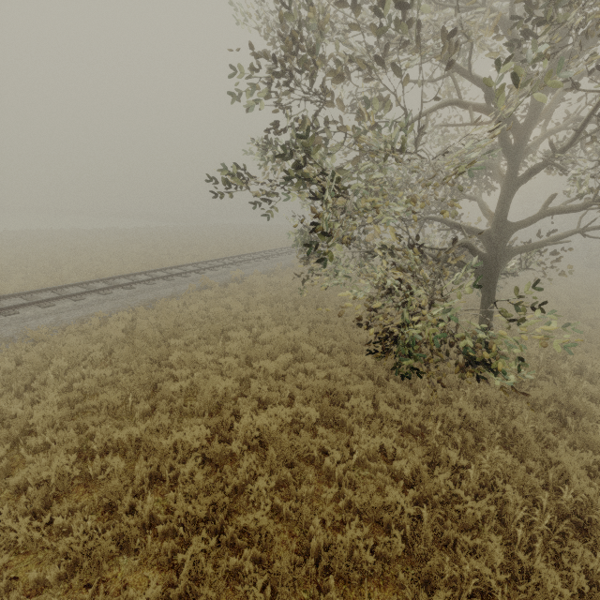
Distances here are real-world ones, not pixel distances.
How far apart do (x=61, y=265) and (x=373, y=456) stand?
884 inches

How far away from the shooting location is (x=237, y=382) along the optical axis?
25.2 feet

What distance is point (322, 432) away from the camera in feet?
21.3

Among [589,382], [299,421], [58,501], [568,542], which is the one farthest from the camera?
[589,382]

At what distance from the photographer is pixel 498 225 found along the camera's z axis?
9.08 metres

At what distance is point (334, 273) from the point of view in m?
9.96

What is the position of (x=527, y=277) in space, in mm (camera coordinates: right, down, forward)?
(17430, -1761, 23000)

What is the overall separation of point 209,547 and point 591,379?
11709 millimetres

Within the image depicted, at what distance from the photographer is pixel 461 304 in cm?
1513

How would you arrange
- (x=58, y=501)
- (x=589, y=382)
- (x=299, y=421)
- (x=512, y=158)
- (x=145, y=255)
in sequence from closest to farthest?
(x=58, y=501) < (x=299, y=421) < (x=512, y=158) < (x=589, y=382) < (x=145, y=255)

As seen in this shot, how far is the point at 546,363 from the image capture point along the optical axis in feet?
32.8

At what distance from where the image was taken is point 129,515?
4602mm

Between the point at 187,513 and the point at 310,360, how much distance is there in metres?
5.55

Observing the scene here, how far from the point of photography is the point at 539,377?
9008mm

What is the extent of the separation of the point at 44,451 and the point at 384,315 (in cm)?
756

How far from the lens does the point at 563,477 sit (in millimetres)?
5785

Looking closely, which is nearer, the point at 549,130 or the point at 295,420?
the point at 295,420

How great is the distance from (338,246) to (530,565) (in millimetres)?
5372

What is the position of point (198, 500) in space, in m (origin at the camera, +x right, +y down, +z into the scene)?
(-1.72, 3.38, 5.07)

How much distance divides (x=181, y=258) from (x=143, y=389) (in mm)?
16644

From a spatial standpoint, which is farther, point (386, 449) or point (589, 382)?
point (589, 382)

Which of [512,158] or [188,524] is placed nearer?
[188,524]
